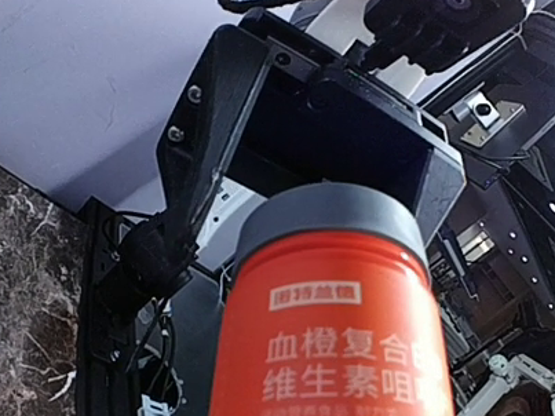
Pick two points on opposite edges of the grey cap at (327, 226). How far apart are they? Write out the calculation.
True size: about 4.3 cm
Edge pixels: (245, 225), (419, 229)
Size in pixels = sqrt((419 - 245)^2 + (229 - 225)^2) = 174 px
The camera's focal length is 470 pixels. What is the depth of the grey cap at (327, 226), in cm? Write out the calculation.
Depth = focal length * true size / size in pixels = 470 * 4.3 / 174 = 11.6 cm
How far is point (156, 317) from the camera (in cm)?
58.9
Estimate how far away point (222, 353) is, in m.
0.095
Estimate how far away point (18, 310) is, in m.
0.430
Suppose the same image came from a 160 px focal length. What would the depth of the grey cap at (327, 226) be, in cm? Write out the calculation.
Depth = focal length * true size / size in pixels = 160 * 4.3 / 174 = 4.0 cm
